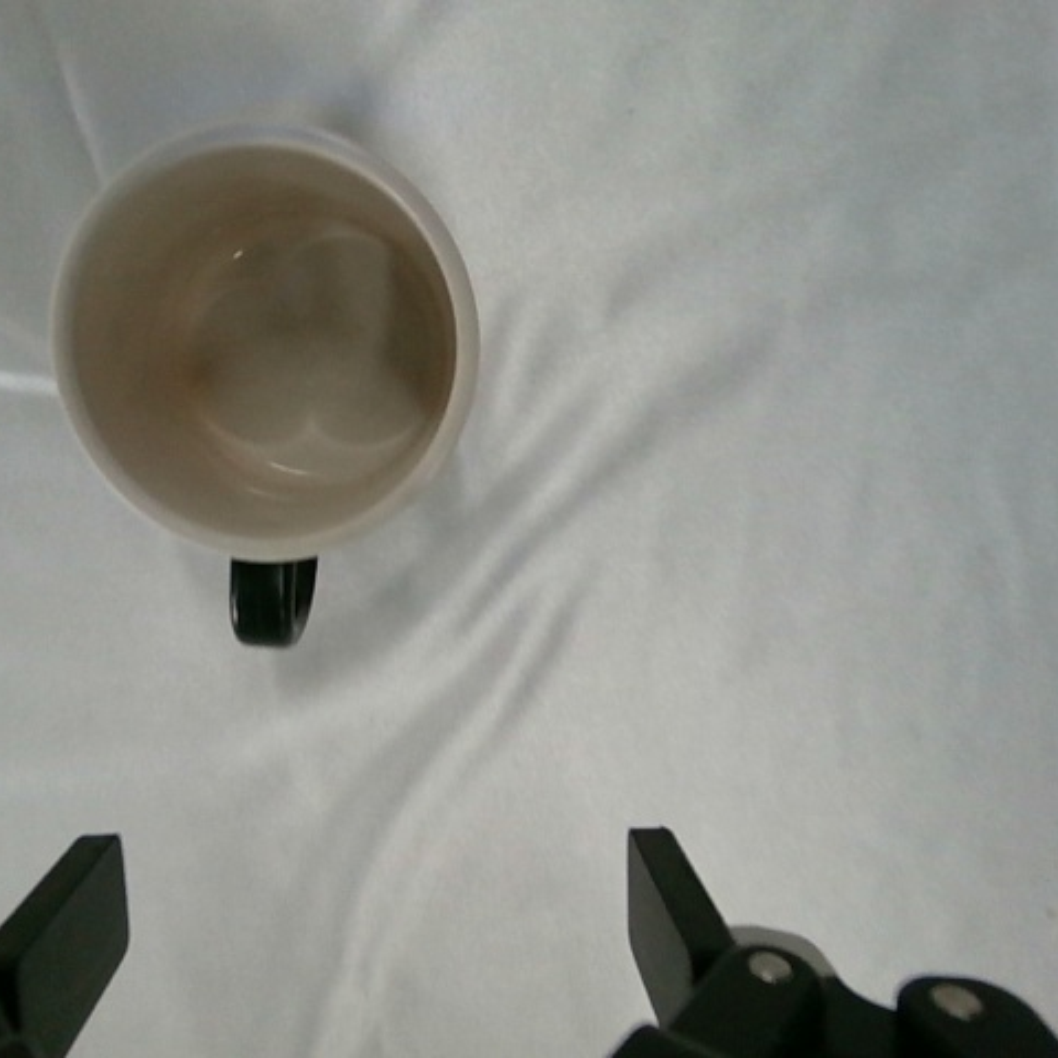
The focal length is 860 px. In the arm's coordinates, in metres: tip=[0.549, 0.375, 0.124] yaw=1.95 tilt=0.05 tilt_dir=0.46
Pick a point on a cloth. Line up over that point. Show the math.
Cloth: pixel (785, 441)
Where the gripper would land: (397, 652)
Error right in the image ≈ 0.125 m
Error up in the image ≈ 0.068 m
Image right, in the arm's axes = (cos(yaw), sin(yaw)) = (cos(1.95), sin(1.95)) = (-0.370, 0.929)
Image up, in the arm's axes = (-sin(yaw), cos(yaw)) = (-0.929, -0.370)
Move = error right · image right + error up · image up = 0.125 · (-0.370, 0.929) + 0.068 · (-0.929, -0.370) = (-0.109, 0.091) m
Target = tip + move = (0.549, 0.375) + (-0.109, 0.091) = (0.440, 0.466) m
Distance to move = √((-0.109)² + 0.091²) = 0.142 m
Already lined up (within 0.02 m)? 0.142 ≥ 0.02, so no
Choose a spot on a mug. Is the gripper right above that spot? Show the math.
Mug: pixel (267, 331)
Where the gripper would land: (397, 652)
Error right in the image ≈ -0.037 m
Error up in the image ≈ 0.103 m
Image right, in the arm's axes = (cos(yaw), sin(yaw)) = (cos(1.95), sin(1.95)) = (-0.370, 0.929)
Image up, in the arm's axes = (-sin(yaw), cos(yaw)) = (-0.929, -0.370)
Move = error right · image right + error up · image up = -0.037 · (-0.370, 0.929) + 0.103 · (-0.929, -0.370) = (-0.082, -0.072) m
Target = tip + move = (0.549, 0.375) + (-0.082, -0.072) = (0.467, 0.303) m
Distance to move = √((-0.082)² + (-0.072)²) = 0.109 m
Lined up (within 0.02 m)? 0.109 ≥ 0.02, so no
